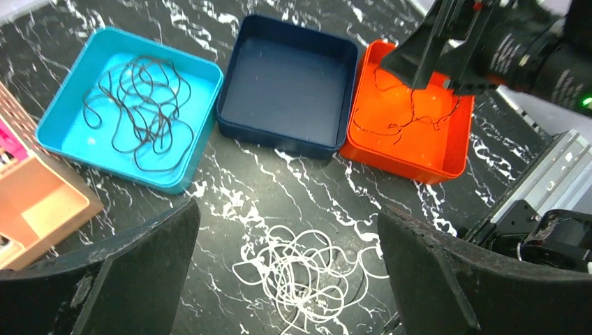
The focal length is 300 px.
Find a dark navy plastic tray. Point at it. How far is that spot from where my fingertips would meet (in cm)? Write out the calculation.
Where the fingertips would meet: pixel (285, 206), depth ≈ 14.9 cm
Dark navy plastic tray: pixel (284, 101), depth ≈ 48.2 cm
Ahead = object depth - fingertip depth = 48.2 - 14.9 = 33.3 cm
Right of the fingertips ≈ -0.7 cm
Down from the fingertips ≈ -12.8 cm
Total distance = √(ahead² + right² + down²) = √(33.3² + (-0.7)² + (-12.8)²) = 35.7 cm
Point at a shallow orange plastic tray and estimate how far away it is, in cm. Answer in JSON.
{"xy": [410, 123], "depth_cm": 50.6}
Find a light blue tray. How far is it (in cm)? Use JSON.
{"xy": [66, 136], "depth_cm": 41.5}
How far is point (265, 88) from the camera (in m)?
0.48
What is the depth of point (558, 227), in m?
0.37
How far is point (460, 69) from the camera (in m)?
0.29
